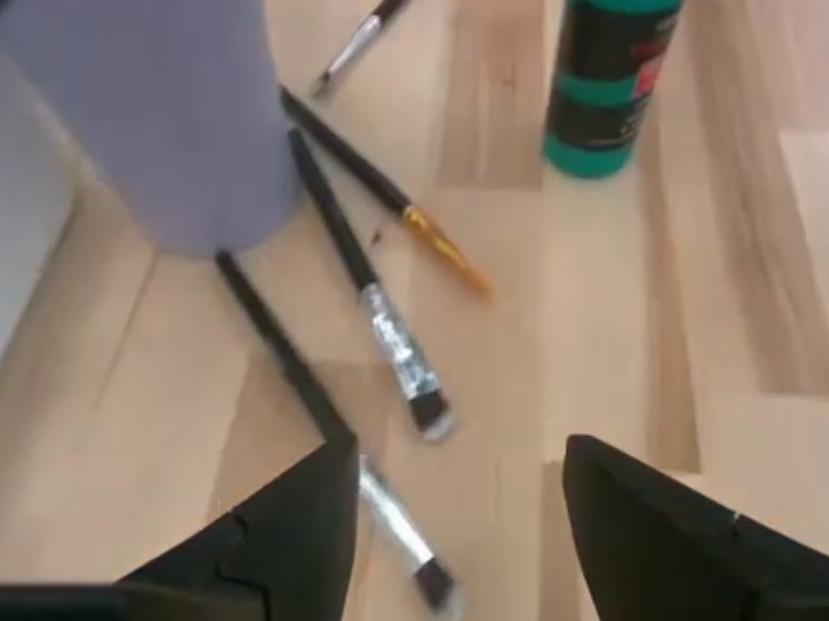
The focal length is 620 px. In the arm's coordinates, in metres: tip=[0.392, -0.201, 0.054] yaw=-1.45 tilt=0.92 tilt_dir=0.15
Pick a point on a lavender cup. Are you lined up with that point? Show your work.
Lavender cup: pixel (167, 114)
Spot straight below the gripper: (467, 543)
Error right in the picture: about -0.074 m
Error up in the picture: about 0.093 m
Picture right, in the arm's axes = (cos(yaw), sin(yaw)) = (cos(-1.45), sin(-1.45)) = (0.121, -0.993)
Picture up, in the arm's axes = (-sin(yaw), cos(yaw)) = (0.993, 0.121)
Move = error right * picture right + error up * picture up = -0.074 * (0.121, -0.993) + 0.093 * (0.993, 0.121) = (0.083, 0.085) m
Goal = tip + move = (0.392, -0.201) + (0.083, 0.085) = (0.475, -0.116) m
Distance to move = sqrt(0.083^2 + 0.085^2) = 0.119 m
Lined up (within 0.02 m)? 0.119 >= 0.02, so no
